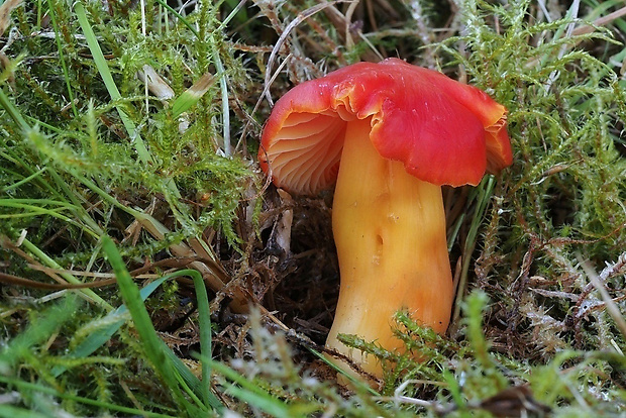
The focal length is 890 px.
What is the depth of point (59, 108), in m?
0.220
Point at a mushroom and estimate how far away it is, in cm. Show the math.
Pixel: (386, 183)
Edges: (380, 374), (383, 62)
Span in pixels = √((383 − 380)² + (374 − 62)²) = 312 px
Real span ≈ 7.8 cm
Depth = focal length × real span / span in pixels = 890 × 7.8 / 312 = 22.2 cm
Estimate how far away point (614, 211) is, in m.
0.230
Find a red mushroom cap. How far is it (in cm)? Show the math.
Pixel: (398, 125)
Edges: (265, 129), (505, 123)
Span in pixels = √((505 − 265)² + (129 − 123)²) = 240 px
Real span ≈ 5.6 cm
Depth = focal length × real span / span in pixels = 890 × 5.6 / 240 = 20.8 cm
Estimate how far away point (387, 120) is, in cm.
20.1
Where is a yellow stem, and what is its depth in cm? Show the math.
Pixel: (387, 247)
Edges: (369, 118), (381, 373)
Span in pixels = √((381 − 369)² + (373 − 118)²) = 255 px
Real span ≈ 6.4 cm
Depth = focal length × real span / span in pixels = 890 × 6.4 / 255 = 22.3 cm
